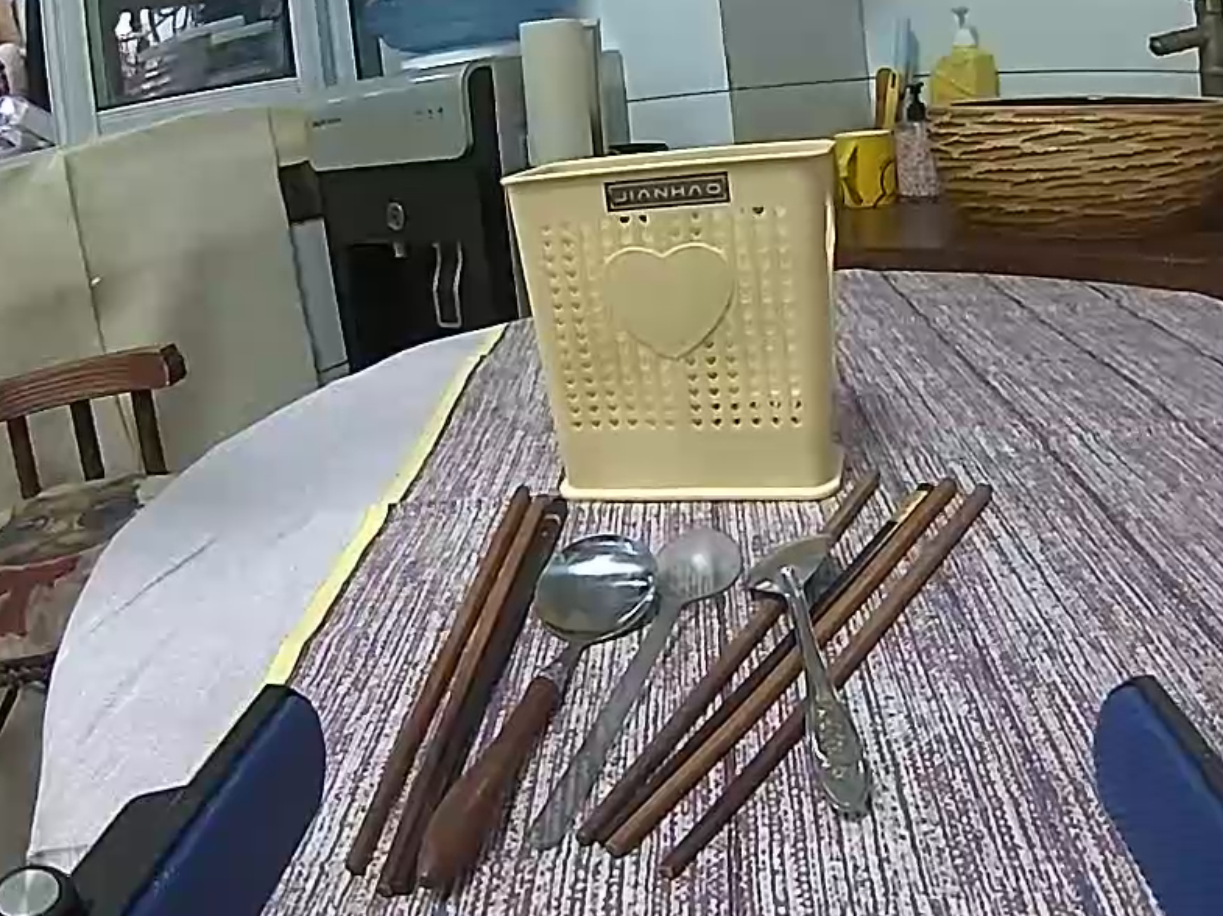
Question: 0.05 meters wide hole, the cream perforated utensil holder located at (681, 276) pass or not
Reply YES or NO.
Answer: NO.

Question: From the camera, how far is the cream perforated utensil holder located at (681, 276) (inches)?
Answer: Approx. 15.8 inches.

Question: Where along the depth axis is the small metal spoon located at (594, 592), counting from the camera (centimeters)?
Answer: Approx. 33.9 centimeters.

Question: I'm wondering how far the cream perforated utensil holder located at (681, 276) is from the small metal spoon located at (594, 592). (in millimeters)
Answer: Approx. 141 millimeters.

